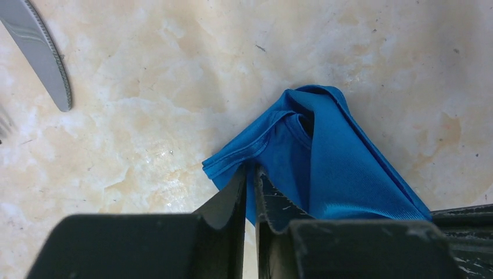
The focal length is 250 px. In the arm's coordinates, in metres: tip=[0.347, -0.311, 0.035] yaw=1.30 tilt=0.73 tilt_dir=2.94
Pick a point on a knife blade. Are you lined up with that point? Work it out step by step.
Knife blade: pixel (40, 52)
Where the gripper would land if lowered vertically: (250, 170)
Gap right in the picture ≈ -0.136 m
Gap up in the picture ≈ 0.072 m
Picture right, in the arm's axes = (cos(yaw), sin(yaw)) = (cos(1.30), sin(1.30)) = (0.267, 0.964)
Picture up, in the arm's axes = (-sin(yaw), cos(yaw)) = (-0.964, 0.267)
Move = gap right * picture right + gap up * picture up = -0.136 * (0.267, 0.964) + 0.072 * (-0.964, 0.267) = (-0.106, -0.112) m
New position = tip + move = (0.347, -0.311) + (-0.106, -0.112) = (0.241, -0.423) m
Distance to move = sqrt((-0.106)^2 + (-0.112)^2) = 0.154 m
Lined up (within 0.02 m)? 0.154 >= 0.02, so no
